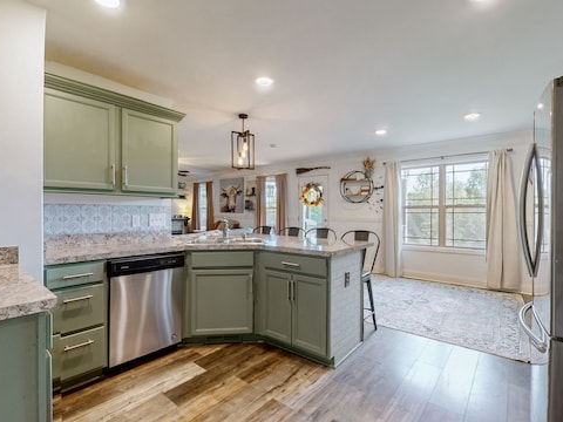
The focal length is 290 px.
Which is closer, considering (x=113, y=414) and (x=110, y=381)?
(x=113, y=414)

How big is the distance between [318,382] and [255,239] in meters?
1.38

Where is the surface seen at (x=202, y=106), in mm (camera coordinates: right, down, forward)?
(-874, -1150, 3190)

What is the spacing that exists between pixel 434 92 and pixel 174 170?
8.52 feet

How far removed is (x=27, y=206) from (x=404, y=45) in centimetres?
256

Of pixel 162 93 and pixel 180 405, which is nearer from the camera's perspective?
pixel 180 405

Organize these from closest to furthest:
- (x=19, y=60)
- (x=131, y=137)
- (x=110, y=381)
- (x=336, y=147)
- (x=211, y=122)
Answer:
(x=19, y=60)
(x=110, y=381)
(x=131, y=137)
(x=211, y=122)
(x=336, y=147)

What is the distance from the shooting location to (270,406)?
1776 millimetres

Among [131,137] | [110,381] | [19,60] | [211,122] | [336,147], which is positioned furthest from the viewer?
[336,147]

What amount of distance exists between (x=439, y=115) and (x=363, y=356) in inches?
113

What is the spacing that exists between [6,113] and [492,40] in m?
2.99

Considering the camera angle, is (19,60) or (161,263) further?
(161,263)

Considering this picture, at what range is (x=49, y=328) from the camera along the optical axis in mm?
953

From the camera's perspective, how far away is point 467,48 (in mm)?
2123

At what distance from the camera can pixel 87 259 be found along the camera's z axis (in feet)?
6.26

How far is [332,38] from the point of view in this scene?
6.45 ft

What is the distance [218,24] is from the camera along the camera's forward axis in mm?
1803

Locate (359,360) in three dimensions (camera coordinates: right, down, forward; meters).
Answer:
(0.62, 1.20, 2.38)

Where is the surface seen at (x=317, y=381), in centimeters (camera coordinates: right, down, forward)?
(24, 119, 206)

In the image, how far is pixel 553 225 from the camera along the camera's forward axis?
1251 millimetres

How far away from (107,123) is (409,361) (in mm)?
3045

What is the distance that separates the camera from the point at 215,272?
2.50m

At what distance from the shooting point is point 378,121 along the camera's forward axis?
12.5 ft
